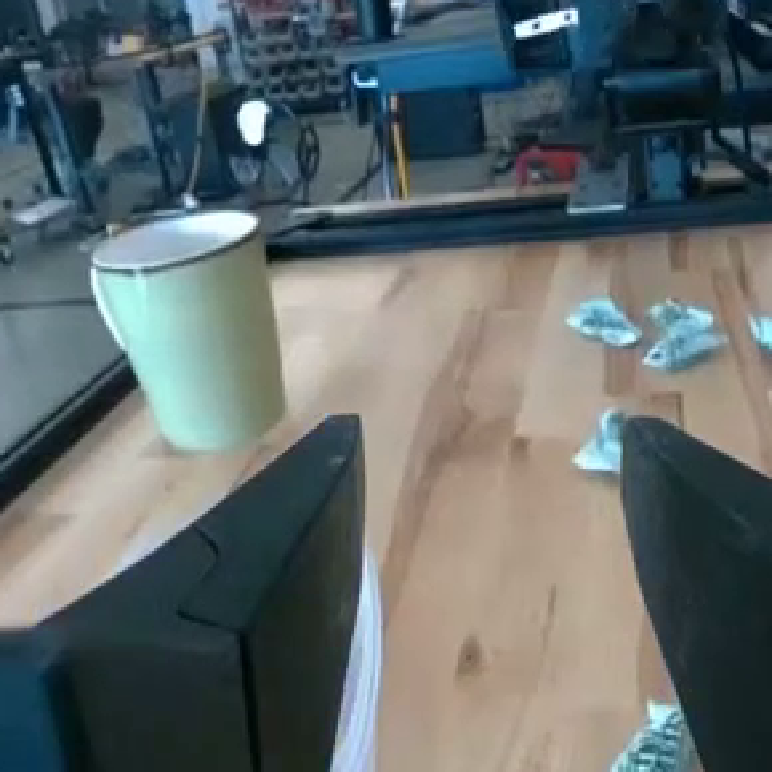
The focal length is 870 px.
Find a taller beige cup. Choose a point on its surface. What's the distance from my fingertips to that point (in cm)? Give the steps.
Where the fingertips would meet: pixel (497, 454), depth ≈ 11.0 cm
Taller beige cup: pixel (200, 331), depth ≈ 39.1 cm
Ahead = object depth - fingertip depth = 39.1 - 11.0 = 28.1 cm
Right of the fingertips ≈ -10.8 cm
Down from the fingertips ≈ -0.6 cm
Straight-line distance = sqrt(ahead^2 + right^2 + down^2) = sqrt(28.1^2 + (-10.8)^2 + (-0.6)^2) = 30.1 cm
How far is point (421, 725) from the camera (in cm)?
25.2
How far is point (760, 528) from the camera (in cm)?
7.5
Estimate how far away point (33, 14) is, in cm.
348.0
